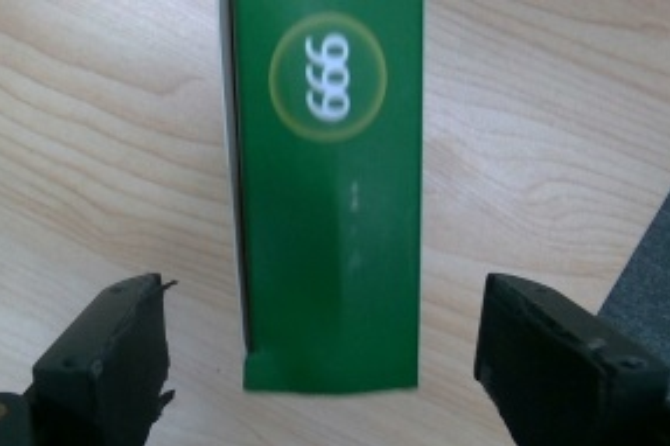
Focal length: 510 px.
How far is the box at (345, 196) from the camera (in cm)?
7.4
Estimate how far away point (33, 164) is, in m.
0.212
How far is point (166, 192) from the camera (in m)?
0.214
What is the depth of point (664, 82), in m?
0.204
